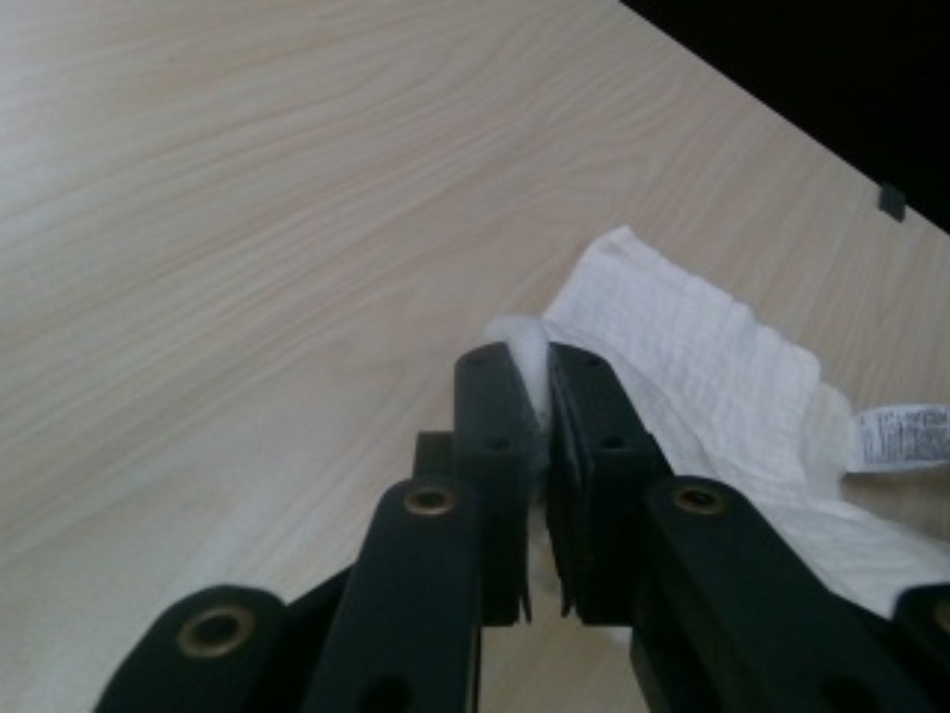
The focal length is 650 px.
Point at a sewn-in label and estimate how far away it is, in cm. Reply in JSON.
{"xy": [927, 435], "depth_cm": 28.6}
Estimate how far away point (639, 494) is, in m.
0.08
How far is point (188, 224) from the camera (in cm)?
24.5
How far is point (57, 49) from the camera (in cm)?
27.4
